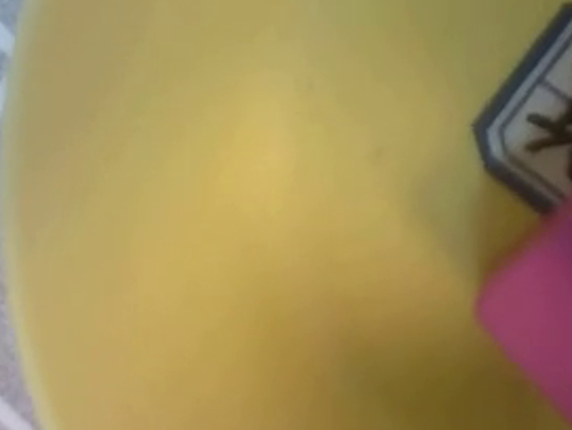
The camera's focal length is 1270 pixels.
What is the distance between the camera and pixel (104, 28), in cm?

around 12.6 cm

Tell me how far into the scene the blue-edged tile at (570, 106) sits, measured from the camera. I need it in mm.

around 156 mm

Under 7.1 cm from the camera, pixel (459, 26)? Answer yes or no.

no

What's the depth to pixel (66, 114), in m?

around 0.127 m

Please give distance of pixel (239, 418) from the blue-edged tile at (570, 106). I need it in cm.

around 5.5 cm

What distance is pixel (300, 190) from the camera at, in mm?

around 166 mm

